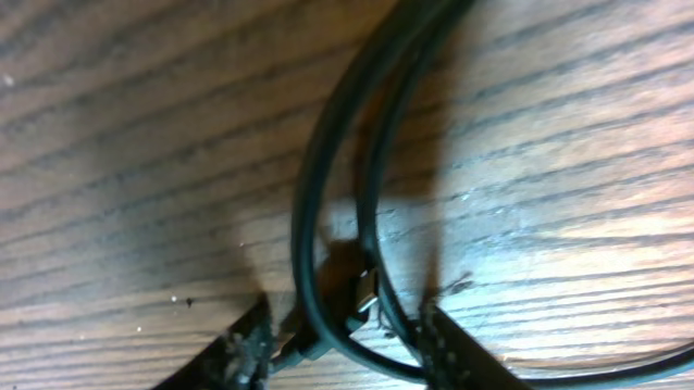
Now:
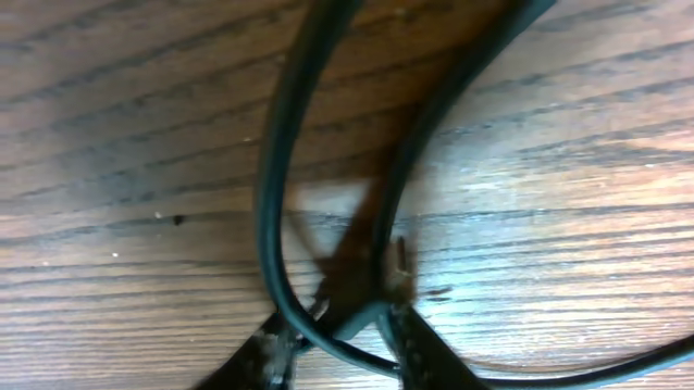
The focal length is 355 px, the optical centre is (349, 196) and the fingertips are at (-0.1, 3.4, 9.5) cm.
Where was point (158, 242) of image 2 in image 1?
[174, 318]
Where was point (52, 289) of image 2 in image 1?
[86, 357]
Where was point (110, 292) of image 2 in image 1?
[134, 358]
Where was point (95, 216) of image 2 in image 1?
[124, 301]
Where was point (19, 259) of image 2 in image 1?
[61, 334]
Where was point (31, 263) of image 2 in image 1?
[70, 337]
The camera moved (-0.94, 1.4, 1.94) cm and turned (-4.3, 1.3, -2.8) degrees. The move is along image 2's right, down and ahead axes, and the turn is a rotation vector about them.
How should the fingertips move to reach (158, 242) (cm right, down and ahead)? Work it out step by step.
Same point in image 1: (174, 318)
Lens distortion: small
Without the rotation = (174, 318) rotated by (4.3, -1.3, 2.8) degrees = (163, 281)
Disparity in y = 281 - 242 = 39 px
Pixels from centre = 281 - 196 = 85 px
Depth = (focal length * move down - pixels from centre * move ahead) / disparity = (355 * 1.4 - 85 * 1.94) / 39 = (497 - 164.9) / 39 = 332.1 / 39 = 8.5 cm
Right of the camera = (x - centre x) * depth / focal length = (158 - 349) * 8.5 / 355 = -4.6 cm
Down from the camera = (y - centre y) * depth / focal length = (242 - 196) * 8.5 / 355 = 1.1 cm
From the fingertips = (right, down, depth) - fingertips = (-4.6, 1.1, 8.5) - (-0.1, 3.4, 9.5) = (-4.5, -2.3, -1.0) cm
If I closed now, would that point be between the fingertips? no
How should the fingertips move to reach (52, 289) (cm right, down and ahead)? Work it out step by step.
Same point in image 1: (86, 357)
Lens distortion: small, but the parallax is too slight for a reliable depth
Depth ~ 9.3 cm
Right of the camera = (x - centre x) * depth / focal length = (52 - 349) * 9.3 / 355 = -7.8 cm
Down from the camera = (y - centre y) * depth / focal length = (289 - 196) * 9.3 / 355 = 2.4 cm
From the fingertips = (right, down, depth) - fingertips = (-7.8, 2.4, 9.3) - (-0.1, 3.4, 9.5) = (-7.7, -1.0, -0.2) cm
If I closed now, would that point be between the fingertips? no
